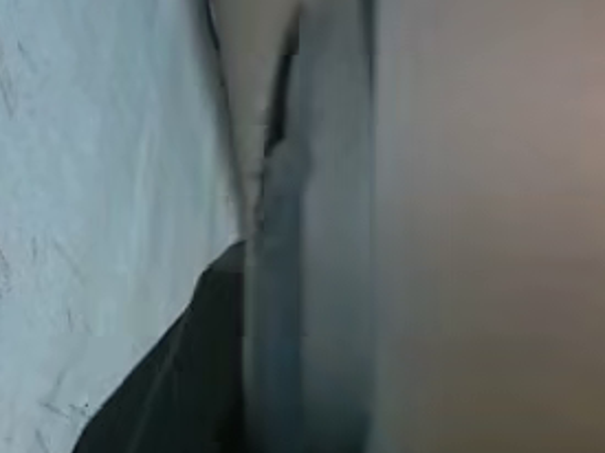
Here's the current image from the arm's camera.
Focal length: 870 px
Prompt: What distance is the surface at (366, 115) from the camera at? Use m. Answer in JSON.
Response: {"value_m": 0.067}

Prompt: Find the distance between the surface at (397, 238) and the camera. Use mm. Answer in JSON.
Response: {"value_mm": 58}

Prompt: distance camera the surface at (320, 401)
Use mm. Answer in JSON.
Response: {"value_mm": 66}

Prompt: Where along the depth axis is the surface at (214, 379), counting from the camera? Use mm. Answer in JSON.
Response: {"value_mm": 71}

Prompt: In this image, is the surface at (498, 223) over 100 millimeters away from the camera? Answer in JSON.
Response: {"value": false}

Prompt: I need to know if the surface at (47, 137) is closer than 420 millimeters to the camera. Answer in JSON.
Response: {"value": true}

